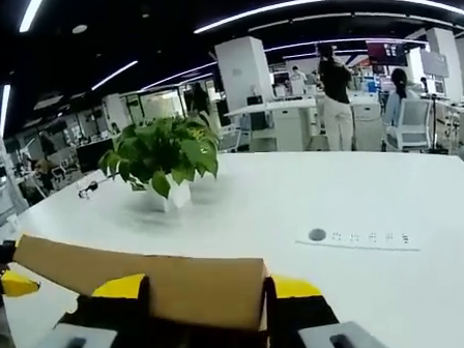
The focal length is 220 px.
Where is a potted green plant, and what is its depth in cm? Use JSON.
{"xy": [164, 161], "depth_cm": 58.7}
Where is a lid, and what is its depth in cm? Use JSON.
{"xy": [185, 290], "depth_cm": 10.3}
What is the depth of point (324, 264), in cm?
33.8
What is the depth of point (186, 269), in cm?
11.5
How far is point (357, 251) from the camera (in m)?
0.33
